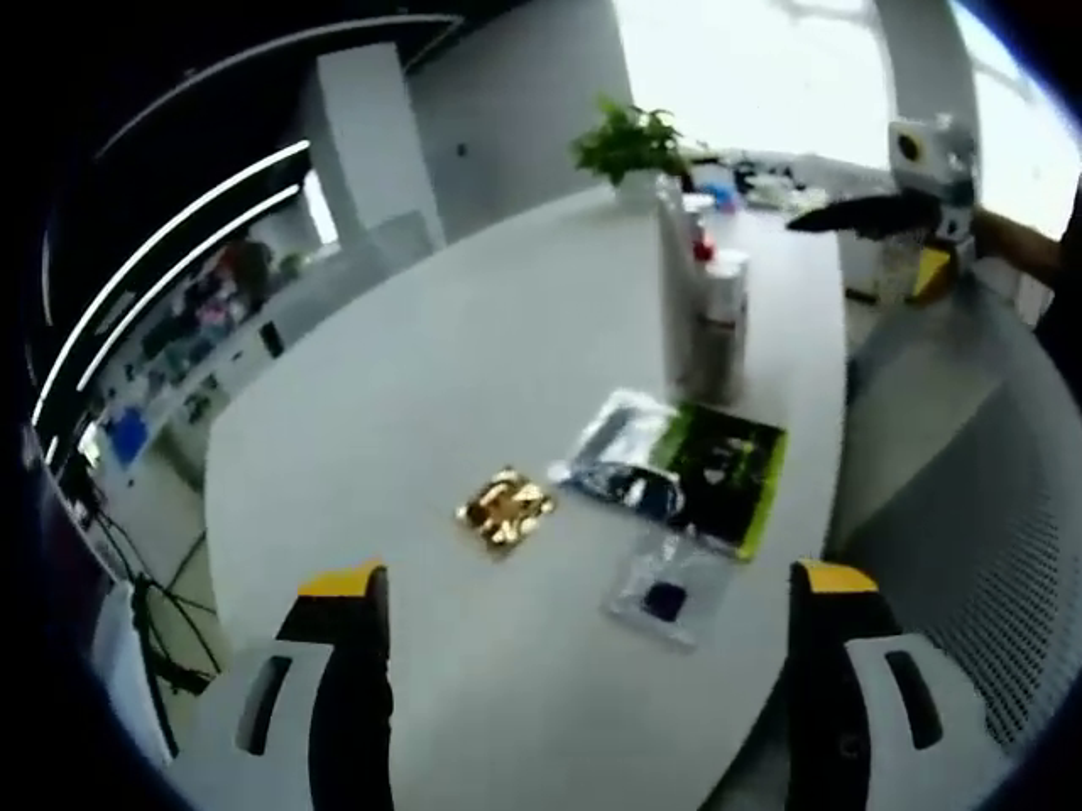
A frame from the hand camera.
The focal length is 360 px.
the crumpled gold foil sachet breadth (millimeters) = 58
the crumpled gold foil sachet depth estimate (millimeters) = 263
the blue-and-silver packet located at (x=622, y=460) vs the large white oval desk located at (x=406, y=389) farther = large white oval desk
